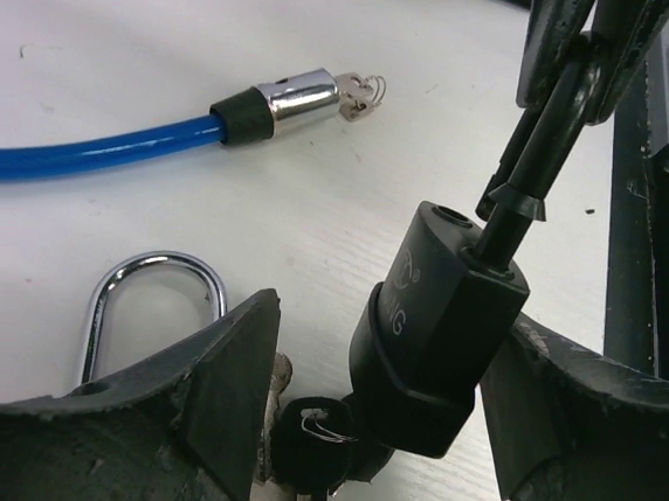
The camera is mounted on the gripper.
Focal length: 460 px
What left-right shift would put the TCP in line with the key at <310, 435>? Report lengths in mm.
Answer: 20 mm to the left
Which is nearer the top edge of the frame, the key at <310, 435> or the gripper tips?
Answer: the gripper tips
